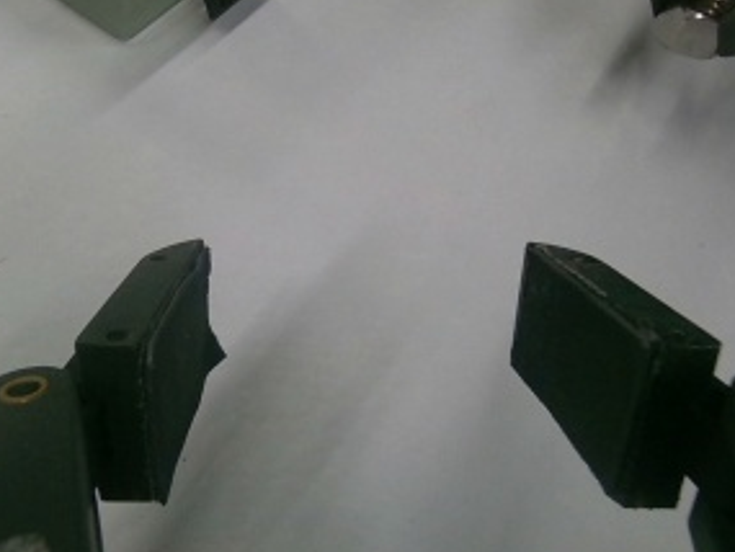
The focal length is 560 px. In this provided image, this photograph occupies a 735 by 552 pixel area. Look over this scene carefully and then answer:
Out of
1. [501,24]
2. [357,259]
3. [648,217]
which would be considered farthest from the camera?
[501,24]

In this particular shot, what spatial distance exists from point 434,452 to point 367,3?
0.147 meters

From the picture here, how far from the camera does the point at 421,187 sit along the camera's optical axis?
0.540ft

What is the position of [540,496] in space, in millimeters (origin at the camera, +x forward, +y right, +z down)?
(136, 40, 52)

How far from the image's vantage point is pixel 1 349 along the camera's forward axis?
11.9cm

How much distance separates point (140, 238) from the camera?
0.451 feet

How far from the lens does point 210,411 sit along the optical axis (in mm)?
125

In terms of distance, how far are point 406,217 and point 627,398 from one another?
0.313ft

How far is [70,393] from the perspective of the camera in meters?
0.066

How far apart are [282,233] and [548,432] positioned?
0.083 metres

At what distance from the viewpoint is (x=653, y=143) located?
0.194 metres

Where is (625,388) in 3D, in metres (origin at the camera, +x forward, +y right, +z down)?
(0.071, 0.031, 0.014)

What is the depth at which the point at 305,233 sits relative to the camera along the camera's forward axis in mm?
149

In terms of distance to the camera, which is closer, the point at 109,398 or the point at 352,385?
the point at 109,398

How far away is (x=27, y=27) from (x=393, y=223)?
123 millimetres

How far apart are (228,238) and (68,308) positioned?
4.2 centimetres

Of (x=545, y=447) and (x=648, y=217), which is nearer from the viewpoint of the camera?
(x=545, y=447)

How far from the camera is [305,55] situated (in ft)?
0.575

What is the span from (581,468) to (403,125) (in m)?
0.106

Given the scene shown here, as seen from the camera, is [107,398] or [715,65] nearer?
[107,398]

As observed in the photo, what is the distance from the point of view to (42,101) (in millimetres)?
147

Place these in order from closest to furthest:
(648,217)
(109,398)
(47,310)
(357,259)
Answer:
(109,398)
(47,310)
(357,259)
(648,217)

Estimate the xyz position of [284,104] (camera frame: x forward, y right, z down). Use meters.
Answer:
(0.165, -0.025, -0.051)
